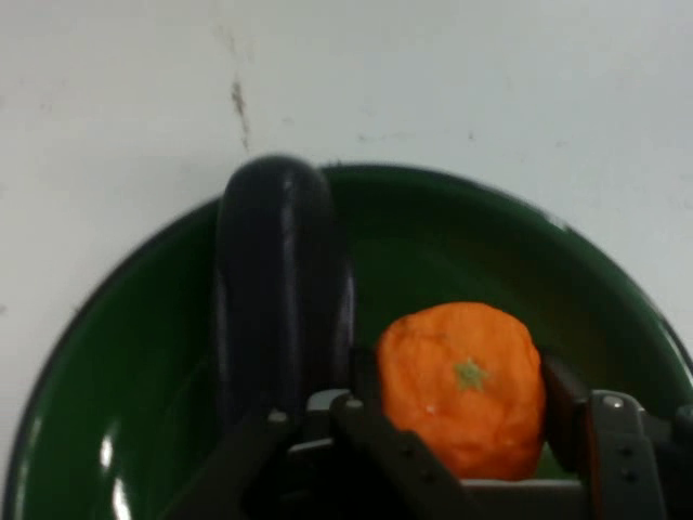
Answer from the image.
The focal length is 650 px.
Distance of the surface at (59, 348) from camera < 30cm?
Yes.
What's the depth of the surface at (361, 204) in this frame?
24.9cm from the camera.
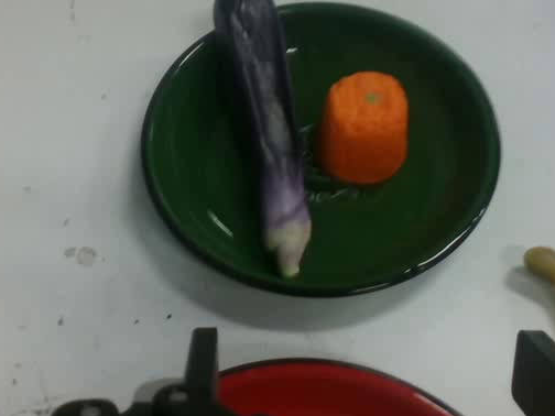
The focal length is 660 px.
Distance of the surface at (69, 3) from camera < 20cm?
No.
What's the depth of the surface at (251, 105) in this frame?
41.4cm from the camera.
